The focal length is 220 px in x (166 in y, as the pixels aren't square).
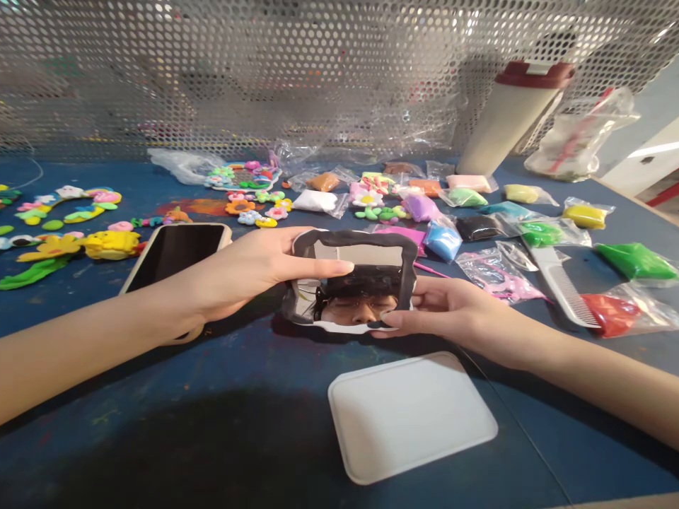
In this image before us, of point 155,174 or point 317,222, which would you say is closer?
point 317,222

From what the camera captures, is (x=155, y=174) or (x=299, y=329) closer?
(x=299, y=329)

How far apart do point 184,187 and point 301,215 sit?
0.225 metres

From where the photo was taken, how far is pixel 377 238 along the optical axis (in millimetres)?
179

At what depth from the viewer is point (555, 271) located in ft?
0.776

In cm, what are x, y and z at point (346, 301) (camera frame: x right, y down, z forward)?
(1.3, 10.5, 37.6)

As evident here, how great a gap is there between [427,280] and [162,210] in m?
0.378

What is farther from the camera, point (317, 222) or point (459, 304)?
point (317, 222)

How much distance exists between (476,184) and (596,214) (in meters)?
0.172

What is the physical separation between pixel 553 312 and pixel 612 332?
0.042m

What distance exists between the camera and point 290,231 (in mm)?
188

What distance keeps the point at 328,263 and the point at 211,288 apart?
2.98 inches

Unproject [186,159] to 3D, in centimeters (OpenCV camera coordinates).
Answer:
(-25.2, -20.9, 38.8)

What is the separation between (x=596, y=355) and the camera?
0.430ft

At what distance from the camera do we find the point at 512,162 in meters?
0.459

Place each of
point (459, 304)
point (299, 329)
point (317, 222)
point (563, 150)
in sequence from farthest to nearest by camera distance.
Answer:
point (563, 150), point (317, 222), point (299, 329), point (459, 304)

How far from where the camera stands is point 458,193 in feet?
1.072

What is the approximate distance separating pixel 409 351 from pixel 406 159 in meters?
0.455

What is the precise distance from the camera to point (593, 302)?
206mm

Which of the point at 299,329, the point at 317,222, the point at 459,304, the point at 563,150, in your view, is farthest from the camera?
the point at 563,150

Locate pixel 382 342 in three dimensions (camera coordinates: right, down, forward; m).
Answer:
(0.039, 0.102, 0.194)

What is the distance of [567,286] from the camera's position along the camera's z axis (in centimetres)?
22.0

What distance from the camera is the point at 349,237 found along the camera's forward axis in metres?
0.180
